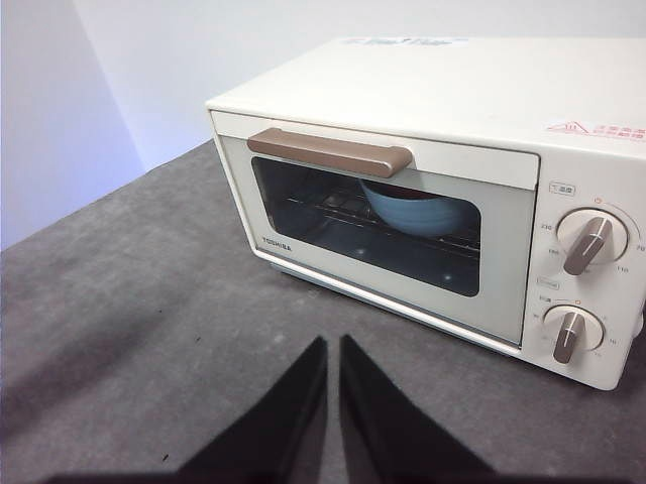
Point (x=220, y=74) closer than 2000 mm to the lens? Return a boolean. True
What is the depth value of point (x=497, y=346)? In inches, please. About 14.1 in.
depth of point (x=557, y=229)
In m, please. About 0.268 m.
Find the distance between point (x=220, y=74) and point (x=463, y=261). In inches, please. About 26.8 in.
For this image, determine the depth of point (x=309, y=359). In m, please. About 0.106 m.
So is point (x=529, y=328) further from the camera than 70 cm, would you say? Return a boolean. False
